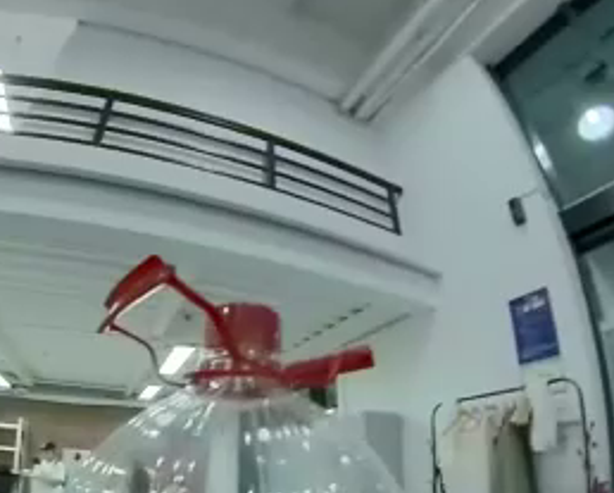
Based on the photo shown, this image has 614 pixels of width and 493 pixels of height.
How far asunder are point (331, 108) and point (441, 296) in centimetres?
244.2

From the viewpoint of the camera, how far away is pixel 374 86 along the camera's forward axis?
13.466 ft

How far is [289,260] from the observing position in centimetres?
237.1

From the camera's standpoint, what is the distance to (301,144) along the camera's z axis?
3.62m

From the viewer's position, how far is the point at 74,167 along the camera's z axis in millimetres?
1819

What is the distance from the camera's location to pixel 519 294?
2450 millimetres

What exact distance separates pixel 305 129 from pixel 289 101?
1.342ft

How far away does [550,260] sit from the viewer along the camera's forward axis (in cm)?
234.3

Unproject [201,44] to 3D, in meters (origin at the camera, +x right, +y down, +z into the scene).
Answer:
(-0.960, -2.078, 3.578)

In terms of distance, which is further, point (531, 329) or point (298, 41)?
point (298, 41)

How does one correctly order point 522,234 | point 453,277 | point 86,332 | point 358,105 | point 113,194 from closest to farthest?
1. point 113,194
2. point 522,234
3. point 453,277
4. point 86,332
5. point 358,105

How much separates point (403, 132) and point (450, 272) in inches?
68.28

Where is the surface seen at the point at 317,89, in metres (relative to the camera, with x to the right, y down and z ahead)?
(0.148, -1.759, 4.223)

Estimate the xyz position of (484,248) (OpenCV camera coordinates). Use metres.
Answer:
(1.367, -0.036, 2.825)

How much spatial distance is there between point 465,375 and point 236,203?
2.04m

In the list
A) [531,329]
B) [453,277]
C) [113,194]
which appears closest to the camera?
[113,194]

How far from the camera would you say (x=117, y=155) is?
1.99m

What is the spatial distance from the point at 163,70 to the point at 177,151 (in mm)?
1163

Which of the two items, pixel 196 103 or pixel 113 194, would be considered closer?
pixel 113 194

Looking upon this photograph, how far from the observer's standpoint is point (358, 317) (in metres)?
3.70

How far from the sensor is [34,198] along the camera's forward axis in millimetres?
1697

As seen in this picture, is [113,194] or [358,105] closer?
[113,194]

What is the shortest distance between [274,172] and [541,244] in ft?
6.56
